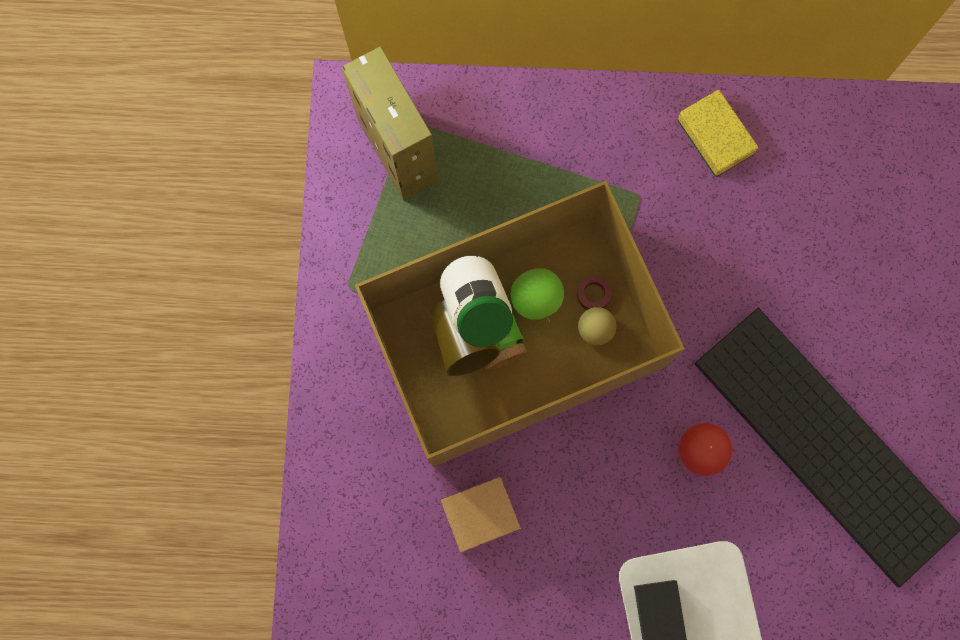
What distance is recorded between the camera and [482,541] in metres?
1.652

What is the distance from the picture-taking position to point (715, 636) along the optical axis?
1.535m

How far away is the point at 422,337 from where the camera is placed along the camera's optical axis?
176.4cm

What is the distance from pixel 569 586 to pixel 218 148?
1.554m

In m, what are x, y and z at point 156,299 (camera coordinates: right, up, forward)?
(-0.756, 0.048, 2.727)

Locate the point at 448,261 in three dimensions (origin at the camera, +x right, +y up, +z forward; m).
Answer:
(-0.045, 0.084, 1.684)

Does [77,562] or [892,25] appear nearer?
[892,25]

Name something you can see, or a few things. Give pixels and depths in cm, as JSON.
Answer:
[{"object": "jar", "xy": [476, 301], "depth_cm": 153.4}, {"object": "box", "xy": [391, 123], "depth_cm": 160.6}]

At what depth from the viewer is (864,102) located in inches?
72.23

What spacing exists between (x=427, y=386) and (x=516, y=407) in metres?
0.137

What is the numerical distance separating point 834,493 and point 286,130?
5.362 ft

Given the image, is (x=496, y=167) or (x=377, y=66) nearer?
(x=377, y=66)

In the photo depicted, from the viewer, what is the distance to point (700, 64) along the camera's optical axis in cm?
232.5

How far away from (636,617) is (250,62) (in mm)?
1817

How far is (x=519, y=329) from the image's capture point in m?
1.721

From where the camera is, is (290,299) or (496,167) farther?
(290,299)

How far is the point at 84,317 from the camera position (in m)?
2.720

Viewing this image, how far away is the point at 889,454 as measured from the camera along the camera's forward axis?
1.717 m
